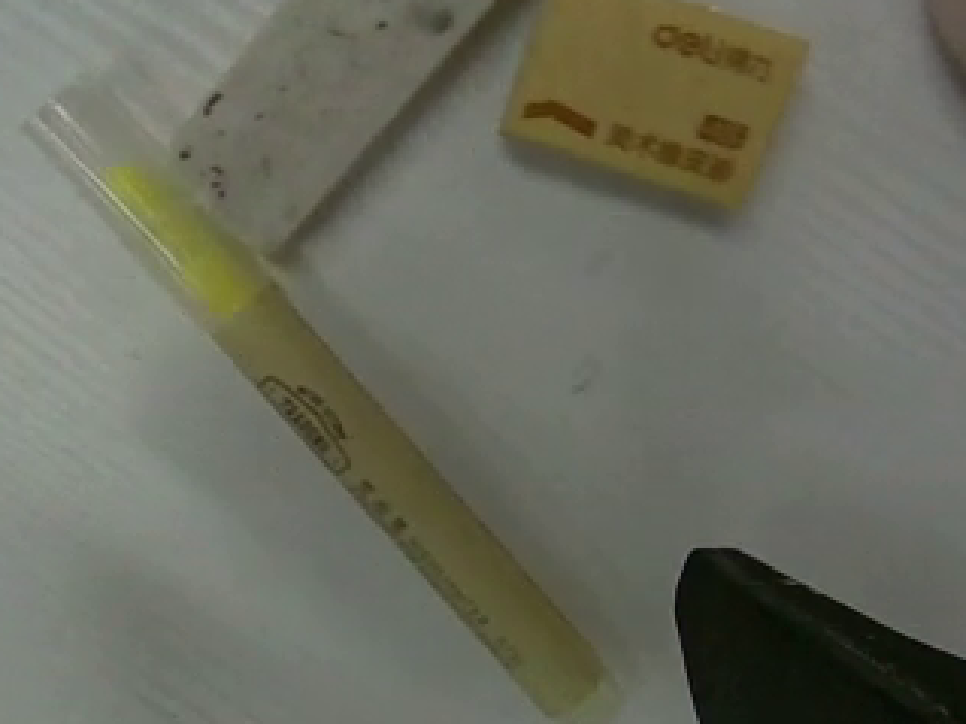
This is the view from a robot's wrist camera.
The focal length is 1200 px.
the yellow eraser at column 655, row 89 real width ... 2.1 centimeters.
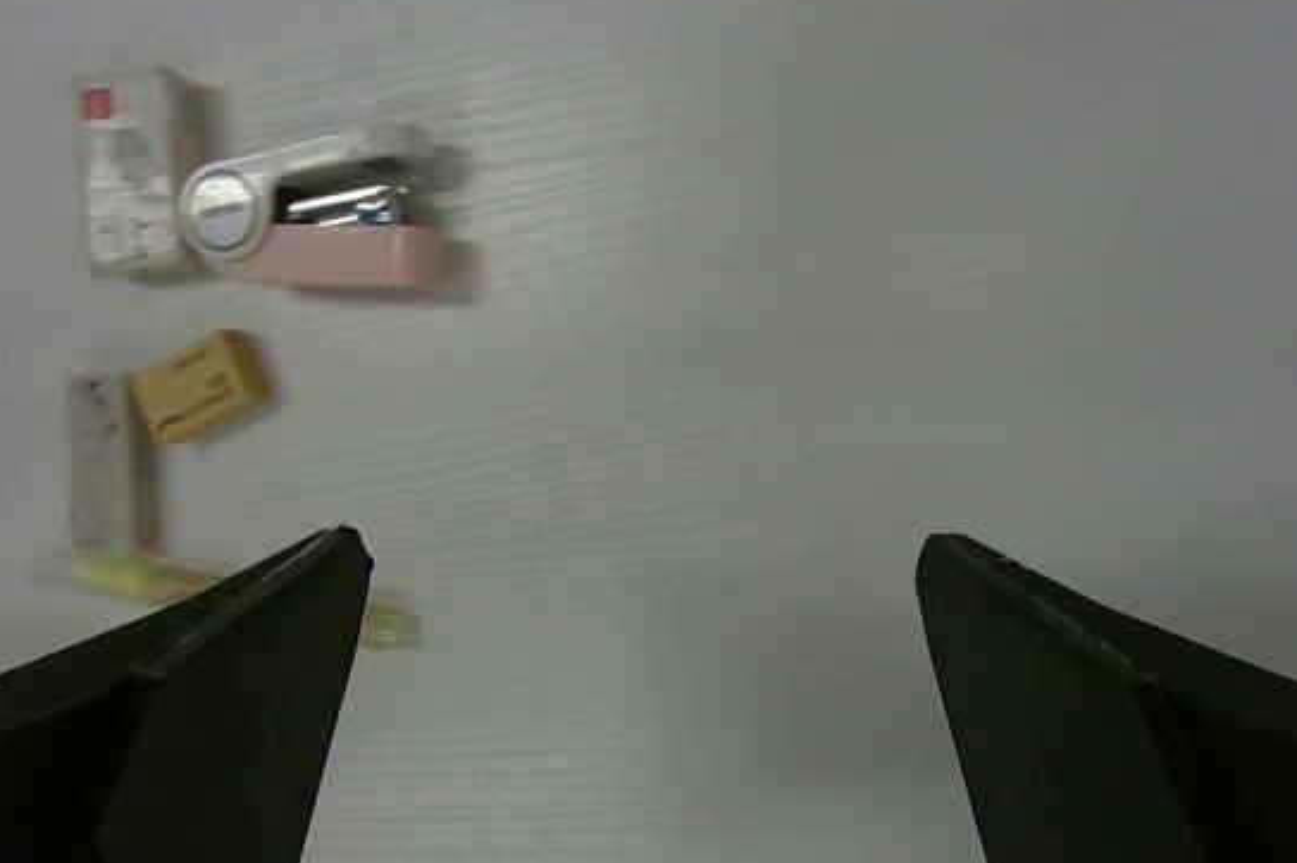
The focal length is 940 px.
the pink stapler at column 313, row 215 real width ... 3.7 centimeters.
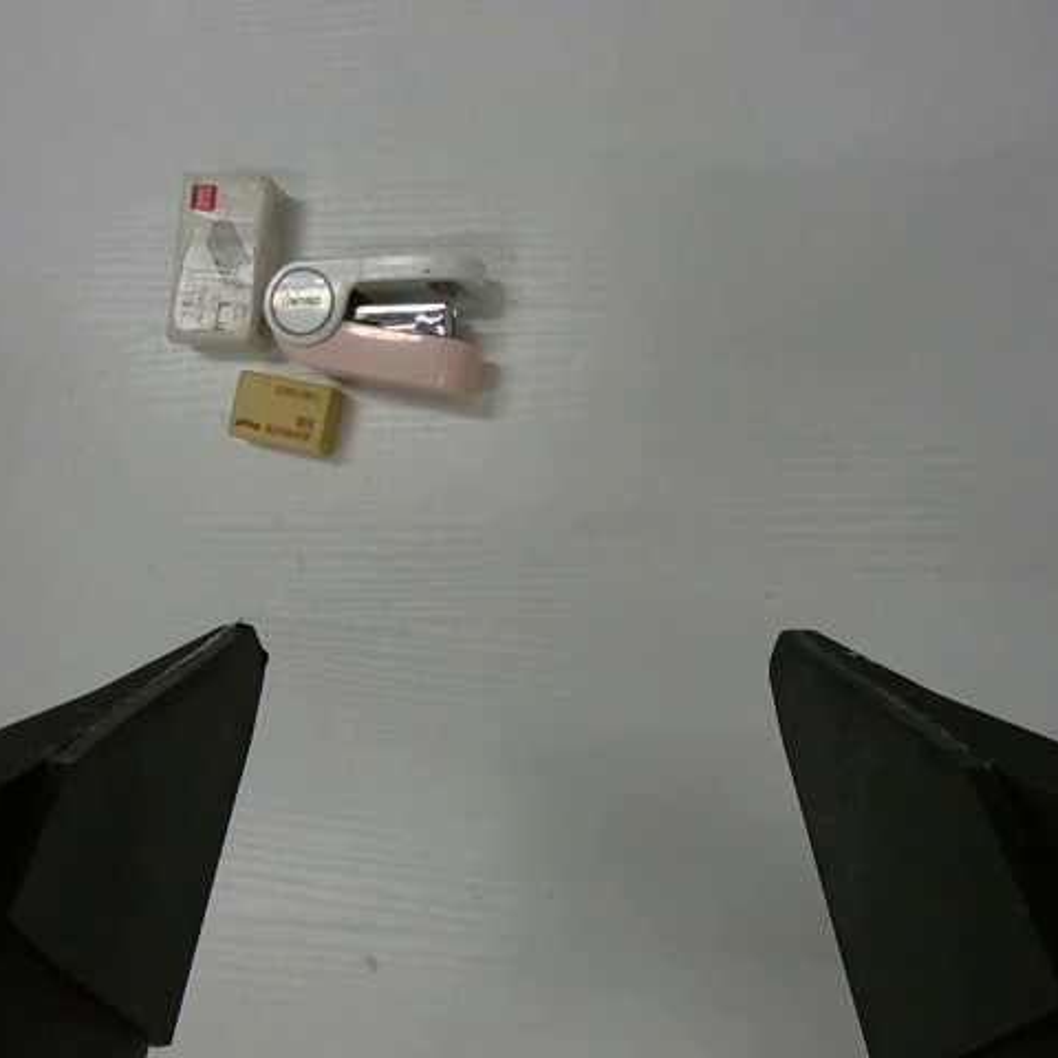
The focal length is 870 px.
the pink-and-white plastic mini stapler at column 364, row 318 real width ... 3.6 centimeters.
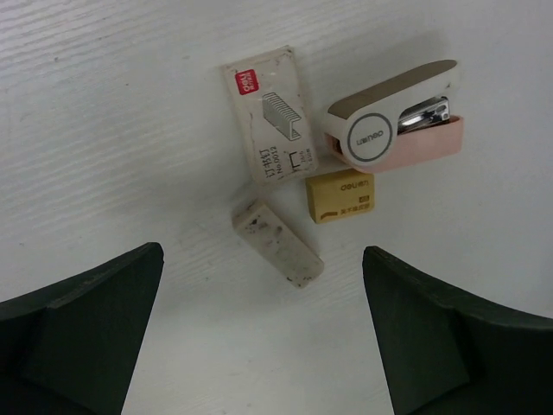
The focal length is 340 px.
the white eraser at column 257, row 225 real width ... 1.9 centimeters.
